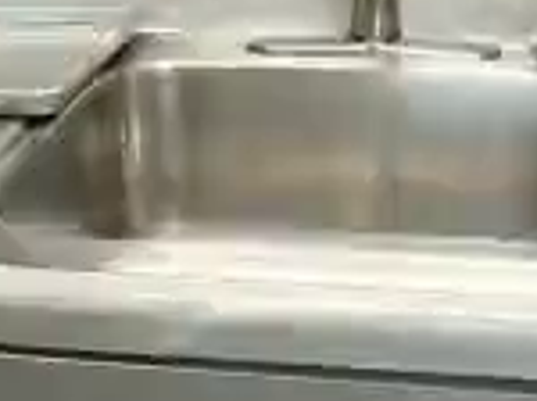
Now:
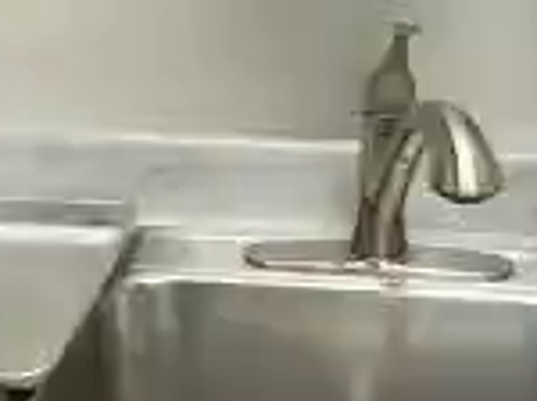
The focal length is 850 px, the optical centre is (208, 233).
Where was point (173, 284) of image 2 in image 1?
[179, 70]
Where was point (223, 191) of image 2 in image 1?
out of view
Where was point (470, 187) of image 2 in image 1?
out of view
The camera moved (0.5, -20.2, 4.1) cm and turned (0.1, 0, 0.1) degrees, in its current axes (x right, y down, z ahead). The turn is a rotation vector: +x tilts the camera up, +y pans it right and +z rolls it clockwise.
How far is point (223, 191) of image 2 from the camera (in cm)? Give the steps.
Same point in image 1: out of view, so can't triangulate
Depth by eye ≈ 85.5 cm
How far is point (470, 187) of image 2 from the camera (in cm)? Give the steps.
Same point in image 1: out of view, so can't triangulate
Depth by eye ≈ 53.1 cm
